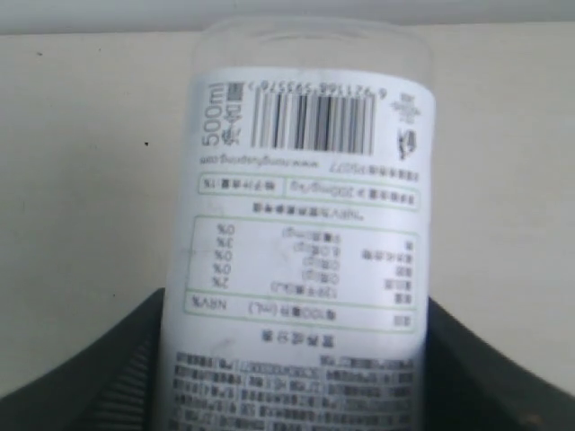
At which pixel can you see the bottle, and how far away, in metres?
(305,215), 0.086 metres

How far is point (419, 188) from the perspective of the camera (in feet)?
0.303

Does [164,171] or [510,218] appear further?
[164,171]

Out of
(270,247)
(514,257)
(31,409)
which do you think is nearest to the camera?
(31,409)

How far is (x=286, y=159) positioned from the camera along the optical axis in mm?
87

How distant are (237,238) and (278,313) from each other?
0.016 metres

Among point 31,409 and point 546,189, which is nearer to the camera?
point 31,409

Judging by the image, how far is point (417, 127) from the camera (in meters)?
0.093

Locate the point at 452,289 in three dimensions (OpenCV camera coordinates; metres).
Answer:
(0.072, 0.040, 0.193)

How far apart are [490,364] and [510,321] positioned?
12.2 centimetres

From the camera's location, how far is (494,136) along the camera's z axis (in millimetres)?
207

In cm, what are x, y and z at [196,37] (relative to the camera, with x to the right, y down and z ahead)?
(-4.9, -8.9, 24.5)

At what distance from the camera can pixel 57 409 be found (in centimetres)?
6.5

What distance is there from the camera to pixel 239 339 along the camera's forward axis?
0.275 ft

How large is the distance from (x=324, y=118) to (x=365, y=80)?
0.038 feet

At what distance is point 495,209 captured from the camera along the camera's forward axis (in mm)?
199

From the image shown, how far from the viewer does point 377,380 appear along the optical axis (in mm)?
83

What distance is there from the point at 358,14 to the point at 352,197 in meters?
0.180
